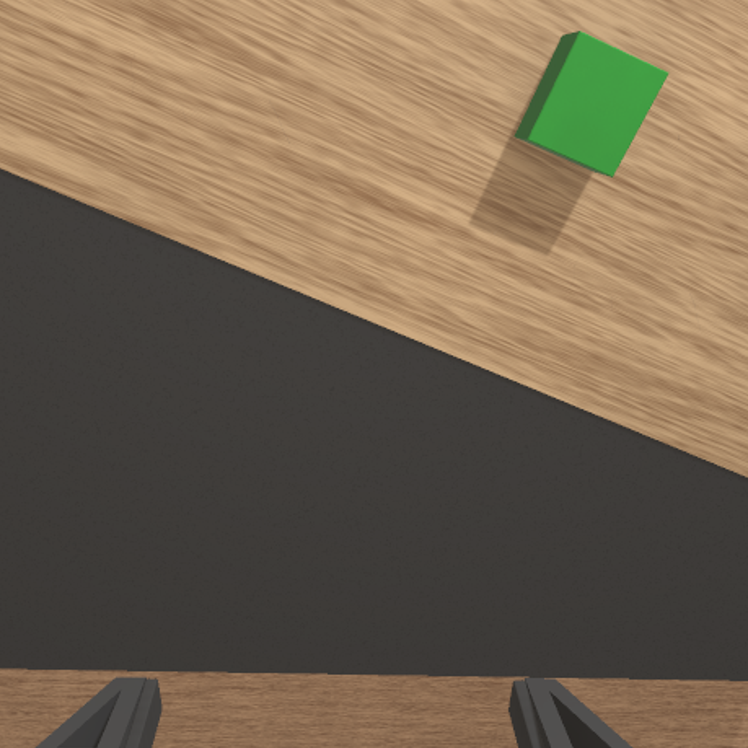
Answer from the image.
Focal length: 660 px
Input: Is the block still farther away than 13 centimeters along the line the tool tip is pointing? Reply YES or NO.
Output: YES
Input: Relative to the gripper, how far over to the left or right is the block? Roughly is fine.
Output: Looks like 9 centimeters to the right.
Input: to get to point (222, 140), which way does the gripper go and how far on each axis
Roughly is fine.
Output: 5 centimeters to the left, 6 centimeters up and 21 centimeters forward to get there.
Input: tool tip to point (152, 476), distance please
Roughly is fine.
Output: roughly 25 centimeters
